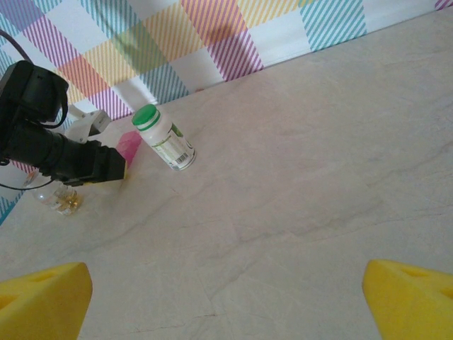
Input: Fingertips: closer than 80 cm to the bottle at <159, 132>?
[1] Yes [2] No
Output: 1
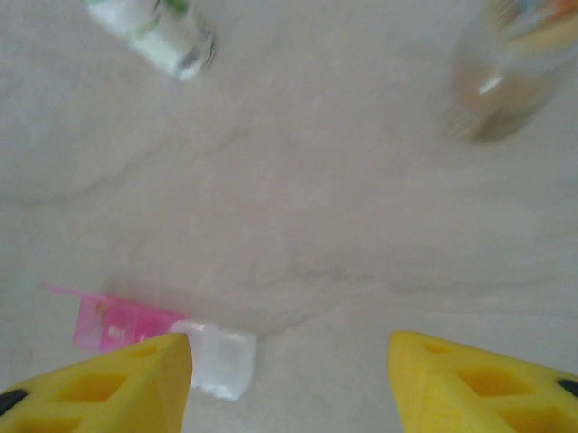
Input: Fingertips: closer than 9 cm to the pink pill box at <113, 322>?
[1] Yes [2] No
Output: 2
